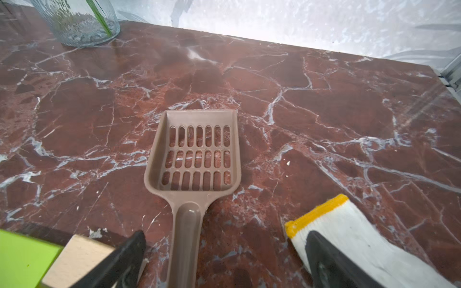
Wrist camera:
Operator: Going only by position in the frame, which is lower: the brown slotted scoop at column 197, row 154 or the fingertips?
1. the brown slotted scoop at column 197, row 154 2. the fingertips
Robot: 2. the fingertips
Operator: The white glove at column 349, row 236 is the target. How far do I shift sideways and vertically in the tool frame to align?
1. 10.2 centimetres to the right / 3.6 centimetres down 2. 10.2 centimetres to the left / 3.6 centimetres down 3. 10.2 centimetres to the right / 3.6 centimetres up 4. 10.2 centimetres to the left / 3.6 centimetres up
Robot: 1. 10.2 centimetres to the right / 3.6 centimetres down
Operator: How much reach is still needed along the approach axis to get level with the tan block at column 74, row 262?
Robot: 0.6 centimetres.
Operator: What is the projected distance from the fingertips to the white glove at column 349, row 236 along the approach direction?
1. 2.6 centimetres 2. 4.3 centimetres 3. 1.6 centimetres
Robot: 1. 2.6 centimetres
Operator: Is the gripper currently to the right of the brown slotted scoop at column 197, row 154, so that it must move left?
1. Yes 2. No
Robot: 1. Yes
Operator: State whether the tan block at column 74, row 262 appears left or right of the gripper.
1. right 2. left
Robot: 2. left
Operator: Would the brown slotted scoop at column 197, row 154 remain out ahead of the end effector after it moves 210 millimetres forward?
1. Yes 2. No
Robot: 2. No
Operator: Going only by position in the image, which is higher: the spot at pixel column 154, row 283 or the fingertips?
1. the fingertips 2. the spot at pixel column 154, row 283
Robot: 1. the fingertips
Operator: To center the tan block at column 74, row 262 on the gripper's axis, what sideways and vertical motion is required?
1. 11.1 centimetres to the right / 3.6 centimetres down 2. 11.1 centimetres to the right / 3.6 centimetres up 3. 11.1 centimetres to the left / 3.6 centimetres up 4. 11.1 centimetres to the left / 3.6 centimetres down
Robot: 4. 11.1 centimetres to the left / 3.6 centimetres down
